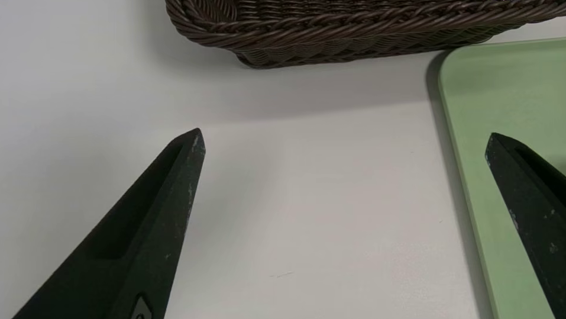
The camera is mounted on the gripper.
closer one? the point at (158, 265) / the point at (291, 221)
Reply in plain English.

The point at (158, 265) is nearer the lens.

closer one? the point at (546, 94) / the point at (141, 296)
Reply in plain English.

The point at (141, 296) is nearer the lens.

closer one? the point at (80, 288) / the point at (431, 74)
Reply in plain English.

The point at (80, 288) is nearer the lens.

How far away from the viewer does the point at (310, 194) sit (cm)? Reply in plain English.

31 centimeters or so.

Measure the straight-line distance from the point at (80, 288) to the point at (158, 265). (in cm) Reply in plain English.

Looks like 2 centimeters.

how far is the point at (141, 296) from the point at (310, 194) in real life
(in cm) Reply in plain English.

It comes to 23 centimeters.

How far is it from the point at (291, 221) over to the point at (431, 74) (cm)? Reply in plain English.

It comes to 18 centimeters.

